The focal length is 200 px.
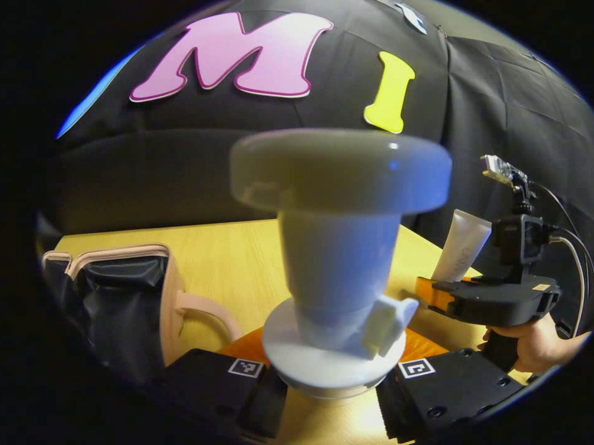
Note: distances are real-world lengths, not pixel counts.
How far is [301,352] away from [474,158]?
2.837 ft

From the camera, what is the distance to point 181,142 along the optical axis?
0.299 m

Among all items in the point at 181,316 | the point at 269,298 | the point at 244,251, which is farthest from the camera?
the point at 244,251

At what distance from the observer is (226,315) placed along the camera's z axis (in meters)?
0.203

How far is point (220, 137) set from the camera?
0.328m

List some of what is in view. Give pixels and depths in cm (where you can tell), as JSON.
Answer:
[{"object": "open suitcase", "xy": [117, 296]}, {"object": "white pump bottle", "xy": [336, 259]}, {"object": "white tube", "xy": [462, 246], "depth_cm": 19.1}]

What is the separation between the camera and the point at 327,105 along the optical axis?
14.47 inches

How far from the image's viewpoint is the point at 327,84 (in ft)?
1.107

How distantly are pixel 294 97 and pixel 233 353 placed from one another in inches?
17.68

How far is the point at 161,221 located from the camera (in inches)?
14.61

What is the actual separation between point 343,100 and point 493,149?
2.071ft

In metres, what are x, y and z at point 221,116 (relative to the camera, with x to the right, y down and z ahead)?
(-0.153, -0.224, 0.307)

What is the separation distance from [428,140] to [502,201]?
0.403 metres

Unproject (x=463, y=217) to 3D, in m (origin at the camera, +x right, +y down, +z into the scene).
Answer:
(0.212, -0.009, 0.190)

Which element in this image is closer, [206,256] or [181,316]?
[181,316]

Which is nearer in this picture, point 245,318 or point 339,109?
point 245,318

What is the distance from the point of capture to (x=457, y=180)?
57.4cm

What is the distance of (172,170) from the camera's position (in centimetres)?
32.5
